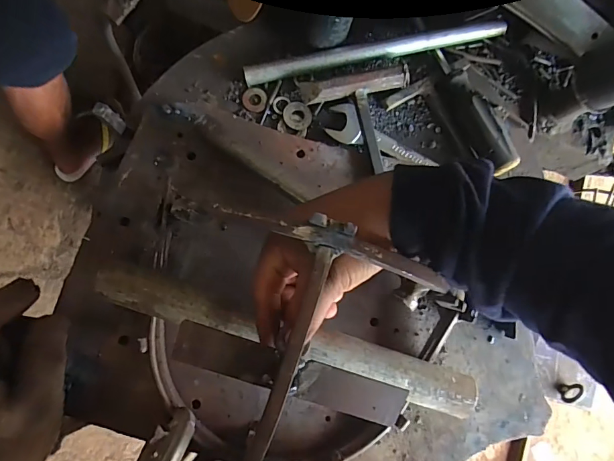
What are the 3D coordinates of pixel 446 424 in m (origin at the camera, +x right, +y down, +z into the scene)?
(0.117, 0.163, 0.339)

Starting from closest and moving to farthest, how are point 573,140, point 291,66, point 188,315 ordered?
point 188,315, point 291,66, point 573,140

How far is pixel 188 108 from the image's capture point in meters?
0.357

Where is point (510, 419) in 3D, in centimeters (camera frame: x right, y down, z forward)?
(17.4, 16.2, 34.5)

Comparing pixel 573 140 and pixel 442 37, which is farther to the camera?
pixel 573 140

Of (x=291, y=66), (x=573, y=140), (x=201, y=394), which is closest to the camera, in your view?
(x=201, y=394)

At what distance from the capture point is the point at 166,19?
48.62 inches

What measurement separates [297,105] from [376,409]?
0.269 metres

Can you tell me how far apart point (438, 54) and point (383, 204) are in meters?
0.231

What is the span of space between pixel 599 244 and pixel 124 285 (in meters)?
0.290

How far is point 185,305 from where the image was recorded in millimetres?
286

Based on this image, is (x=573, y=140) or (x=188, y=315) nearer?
(x=188, y=315)

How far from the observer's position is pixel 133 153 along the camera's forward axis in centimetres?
34.6

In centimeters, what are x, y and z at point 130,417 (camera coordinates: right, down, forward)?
(-13.6, 14.4, 31.0)

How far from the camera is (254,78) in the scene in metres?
0.372

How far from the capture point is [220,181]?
35.2 cm

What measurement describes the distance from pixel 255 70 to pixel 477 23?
8.51 inches

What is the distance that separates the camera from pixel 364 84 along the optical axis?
1.188 feet

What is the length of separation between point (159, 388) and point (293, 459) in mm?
120

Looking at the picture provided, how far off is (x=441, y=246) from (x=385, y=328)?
5.49 inches

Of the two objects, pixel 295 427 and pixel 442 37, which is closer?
pixel 295 427

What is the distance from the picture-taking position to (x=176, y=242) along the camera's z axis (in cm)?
33.9

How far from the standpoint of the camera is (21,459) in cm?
25.8
